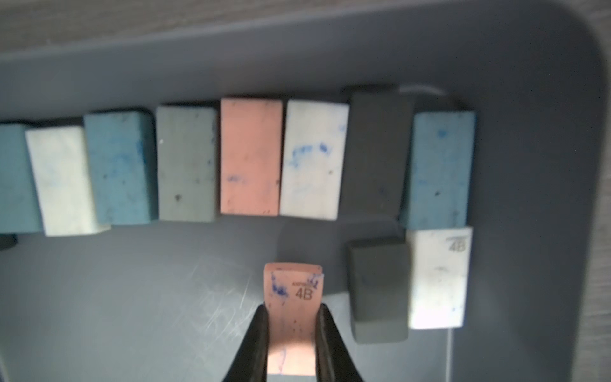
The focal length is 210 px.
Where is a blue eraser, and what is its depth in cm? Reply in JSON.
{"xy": [119, 133], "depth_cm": 8.9}
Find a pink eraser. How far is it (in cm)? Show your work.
Position in the image: (251, 118)
Endpoints: (220, 156), (280, 158)
Apparent size = sqrt((280 - 220)^2 + (158 - 156)^2) = 60 px
Actual size: about 2.5 cm
Distance = focal length * actual size / apparent size = 210 * 2.5 / 60 = 8.8 cm
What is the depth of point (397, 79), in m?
0.086
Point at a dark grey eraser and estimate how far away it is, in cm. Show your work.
Position in the image: (378, 258)
Endpoints: (379, 239), (379, 343)
Apparent size = 343 - 239 = 104 px
Actual size: about 4.6 cm
Distance = focal length * actual size / apparent size = 210 * 4.6 / 104 = 9.3 cm
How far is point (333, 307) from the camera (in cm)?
10.8
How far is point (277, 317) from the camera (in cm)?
8.5
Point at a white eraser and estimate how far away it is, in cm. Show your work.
Position in the image: (440, 247)
Endpoints: (439, 229), (441, 328)
Apparent size = sqrt((441 - 439)^2 + (328 - 229)^2) = 99 px
Actual size: about 4.4 cm
Distance = focal length * actual size / apparent size = 210 * 4.4 / 99 = 9.3 cm
